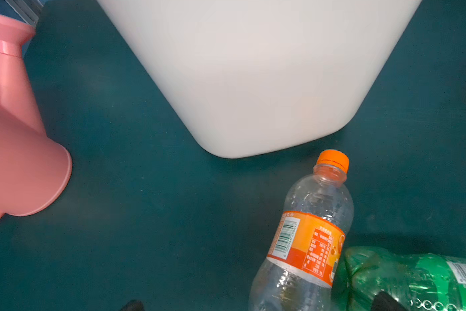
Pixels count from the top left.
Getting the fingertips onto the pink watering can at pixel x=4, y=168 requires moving 9.3 in to the left, 0.0 in up and 5.4 in forward.
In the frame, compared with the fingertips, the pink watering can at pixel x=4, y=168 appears higher.
